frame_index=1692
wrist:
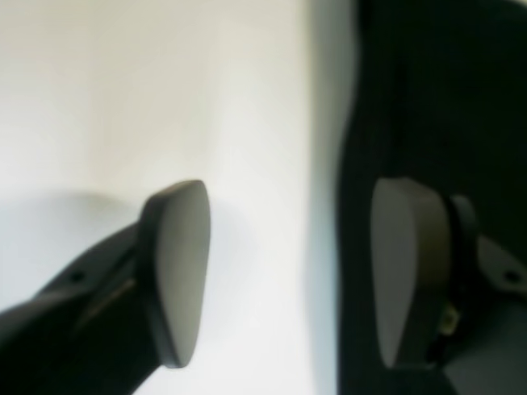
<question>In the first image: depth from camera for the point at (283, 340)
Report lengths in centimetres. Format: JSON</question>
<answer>{"estimate_cm": 14.1}</answer>
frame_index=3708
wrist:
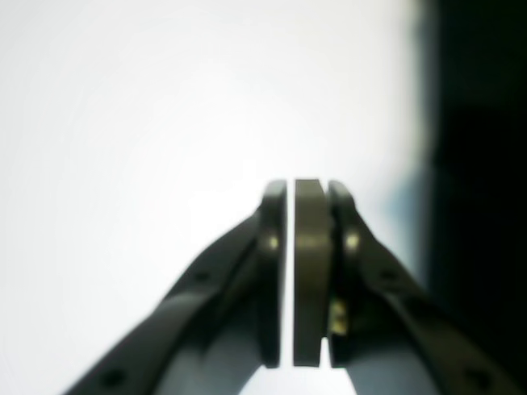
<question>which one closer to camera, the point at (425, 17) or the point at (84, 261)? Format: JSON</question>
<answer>{"estimate": "point at (425, 17)"}</answer>
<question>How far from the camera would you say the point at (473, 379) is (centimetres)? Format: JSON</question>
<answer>{"estimate_cm": 5.7}</answer>
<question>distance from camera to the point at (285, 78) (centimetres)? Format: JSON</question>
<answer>{"estimate_cm": 19.4}</answer>
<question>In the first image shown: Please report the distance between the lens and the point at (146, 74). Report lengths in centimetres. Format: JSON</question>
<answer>{"estimate_cm": 15.2}</answer>
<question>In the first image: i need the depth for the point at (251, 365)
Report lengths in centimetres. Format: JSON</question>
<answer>{"estimate_cm": 13.7}</answer>
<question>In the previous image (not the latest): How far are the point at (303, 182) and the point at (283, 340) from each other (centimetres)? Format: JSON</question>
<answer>{"estimate_cm": 5.5}</answer>
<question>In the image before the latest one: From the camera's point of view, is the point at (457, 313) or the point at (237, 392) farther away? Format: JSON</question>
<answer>{"estimate": "point at (237, 392)"}</answer>
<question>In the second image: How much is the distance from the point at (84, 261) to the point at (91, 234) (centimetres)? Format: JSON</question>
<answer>{"estimate_cm": 1.6}</answer>
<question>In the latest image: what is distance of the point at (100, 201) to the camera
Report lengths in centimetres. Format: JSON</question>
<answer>{"estimate_cm": 23.4}</answer>
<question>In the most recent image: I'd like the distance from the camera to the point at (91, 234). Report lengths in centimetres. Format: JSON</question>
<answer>{"estimate_cm": 23.6}</answer>
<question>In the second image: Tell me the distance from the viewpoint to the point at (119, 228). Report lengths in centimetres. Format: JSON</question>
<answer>{"estimate_cm": 22.9}</answer>
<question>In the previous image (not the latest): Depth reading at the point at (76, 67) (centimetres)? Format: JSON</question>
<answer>{"estimate_cm": 14.8}</answer>
